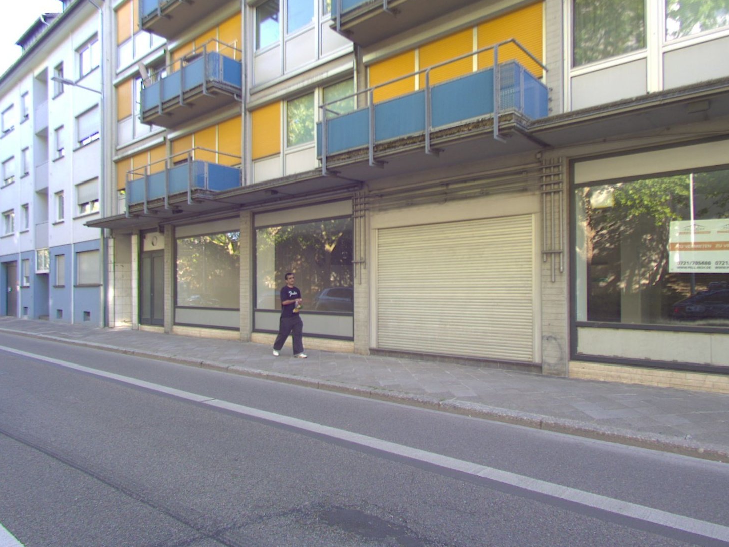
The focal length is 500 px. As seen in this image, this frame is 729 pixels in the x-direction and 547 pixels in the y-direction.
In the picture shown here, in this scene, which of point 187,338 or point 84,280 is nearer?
point 187,338

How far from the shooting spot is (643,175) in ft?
24.2

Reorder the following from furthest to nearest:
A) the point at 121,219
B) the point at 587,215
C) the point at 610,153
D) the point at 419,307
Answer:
the point at 121,219 > the point at 419,307 > the point at 587,215 > the point at 610,153

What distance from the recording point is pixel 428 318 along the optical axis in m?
9.63

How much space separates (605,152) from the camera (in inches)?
298

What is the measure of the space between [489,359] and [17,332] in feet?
60.2

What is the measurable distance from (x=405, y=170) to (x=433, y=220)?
1.07m

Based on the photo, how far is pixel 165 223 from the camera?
15.4 meters

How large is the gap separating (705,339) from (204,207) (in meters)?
11.4

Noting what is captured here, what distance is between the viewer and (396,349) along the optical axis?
10065 millimetres

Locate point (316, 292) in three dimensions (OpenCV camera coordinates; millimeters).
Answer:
(-1972, 769, 20537)

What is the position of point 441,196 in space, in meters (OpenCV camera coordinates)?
(1.41, -1.38, 9.26)

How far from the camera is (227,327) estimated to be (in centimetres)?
1368

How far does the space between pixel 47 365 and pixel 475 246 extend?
361 inches

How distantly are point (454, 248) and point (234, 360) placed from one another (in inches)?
195

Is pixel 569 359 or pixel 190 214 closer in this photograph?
pixel 569 359

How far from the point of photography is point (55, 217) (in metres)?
22.2

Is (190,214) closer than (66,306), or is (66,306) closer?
(190,214)

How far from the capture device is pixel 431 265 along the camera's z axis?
961 cm

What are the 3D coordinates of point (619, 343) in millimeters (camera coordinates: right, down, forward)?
(3763, 1006, 7538)

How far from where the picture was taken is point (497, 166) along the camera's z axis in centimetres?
867

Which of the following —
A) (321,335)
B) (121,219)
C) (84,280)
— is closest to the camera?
(321,335)

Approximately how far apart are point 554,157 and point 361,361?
492 cm
